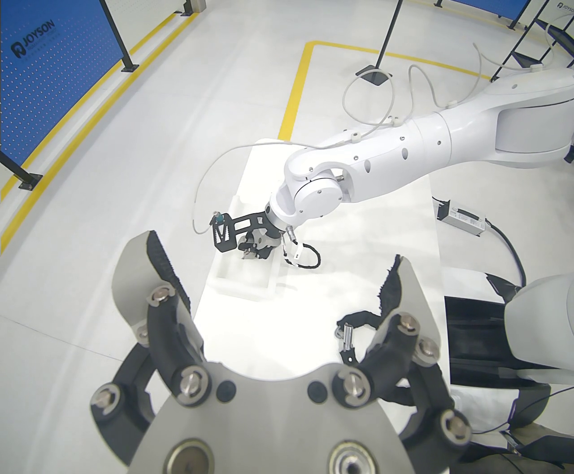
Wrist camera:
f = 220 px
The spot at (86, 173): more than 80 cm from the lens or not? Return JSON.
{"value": true}
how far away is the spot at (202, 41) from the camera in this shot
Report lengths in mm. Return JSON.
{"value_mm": 2359}
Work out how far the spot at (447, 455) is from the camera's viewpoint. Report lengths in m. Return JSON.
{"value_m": 0.052}
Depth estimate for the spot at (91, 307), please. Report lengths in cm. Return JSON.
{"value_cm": 109.6}
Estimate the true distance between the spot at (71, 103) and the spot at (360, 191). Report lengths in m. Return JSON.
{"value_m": 2.465}
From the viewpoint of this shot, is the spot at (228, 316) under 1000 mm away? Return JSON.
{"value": true}
